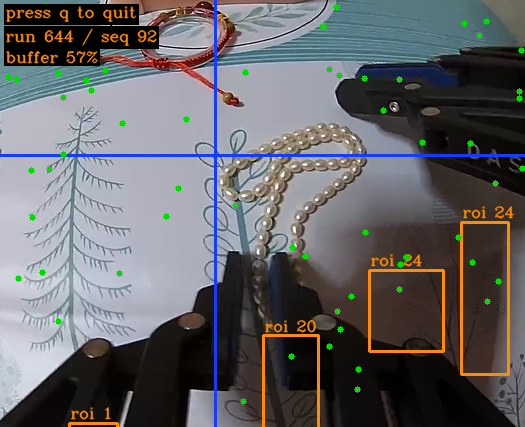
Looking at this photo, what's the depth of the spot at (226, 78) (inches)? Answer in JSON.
{"value_in": 7}

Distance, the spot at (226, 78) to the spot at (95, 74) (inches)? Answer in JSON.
{"value_in": 3}

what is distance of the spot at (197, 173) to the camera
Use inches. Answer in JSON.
{"value_in": 6}

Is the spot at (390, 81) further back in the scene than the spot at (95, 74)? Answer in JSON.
{"value": false}

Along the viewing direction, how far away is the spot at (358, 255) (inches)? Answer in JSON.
{"value_in": 5}

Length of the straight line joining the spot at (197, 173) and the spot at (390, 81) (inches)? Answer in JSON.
{"value_in": 4}

